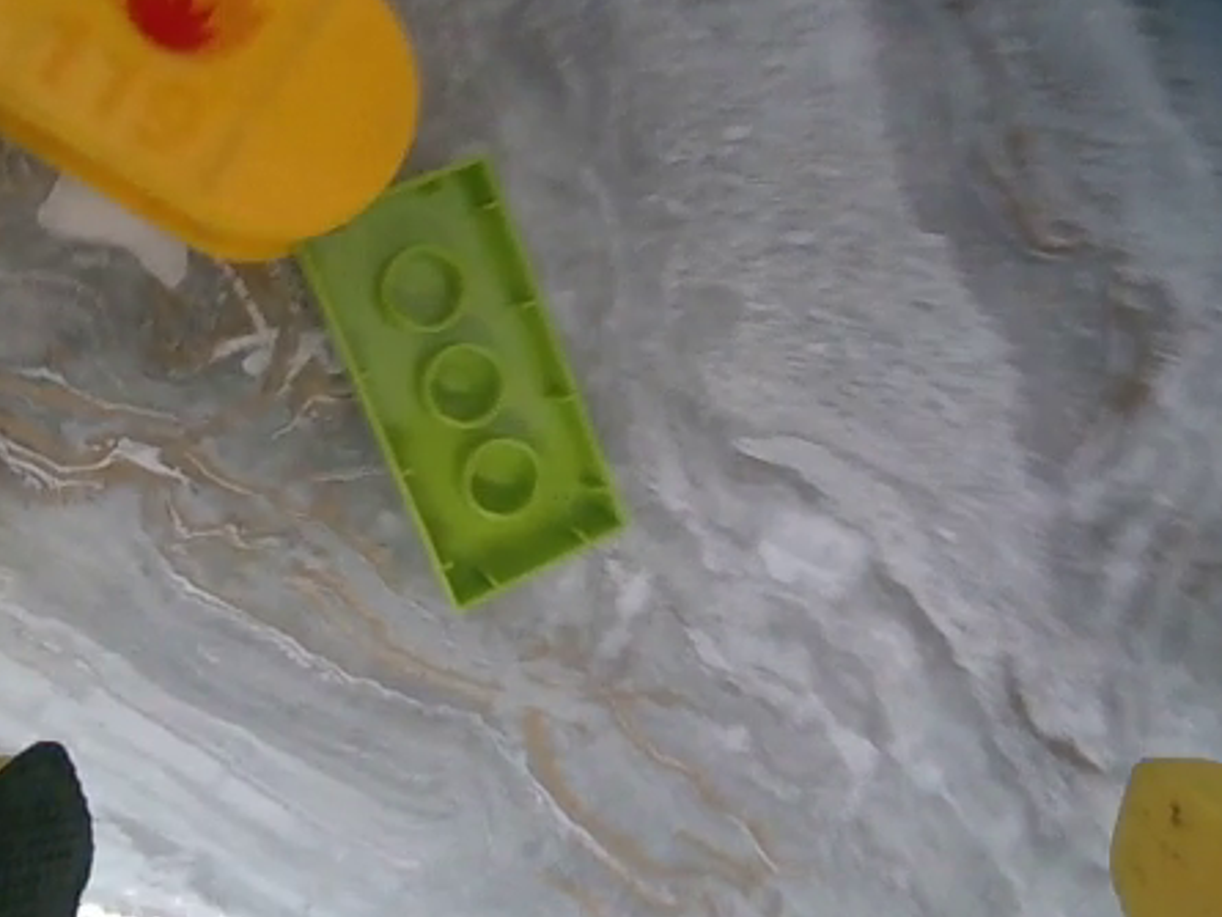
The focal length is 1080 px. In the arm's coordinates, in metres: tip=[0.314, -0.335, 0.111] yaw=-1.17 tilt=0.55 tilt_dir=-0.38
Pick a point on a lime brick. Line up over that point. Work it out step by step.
Lime brick: pixel (459, 380)
Where the gripper would land: (371, 593)
Error right in the picture ≈ 0.013 m
Error up in the picture ≈ 0.035 m
Picture right, in the arm's axes = (cos(yaw), sin(yaw)) = (cos(-1.17), sin(-1.17)) = (0.390, -0.921)
Picture up, in the arm's axes = (-sin(yaw), cos(yaw)) = (0.921, 0.390)
Move = error right * picture right + error up * picture up = 0.013 * (0.390, -0.921) + 0.035 * (0.921, 0.390) = (0.037, 0.002) m
Target = tip + move = (0.314, -0.335) + (0.037, 0.002) = (0.351, -0.333) m
Length of the move = sqrt(0.037^2 + 0.002^2) = 0.037 m
Lined up before the move (within 0.02 m)? 0.037 >= 0.02, so no
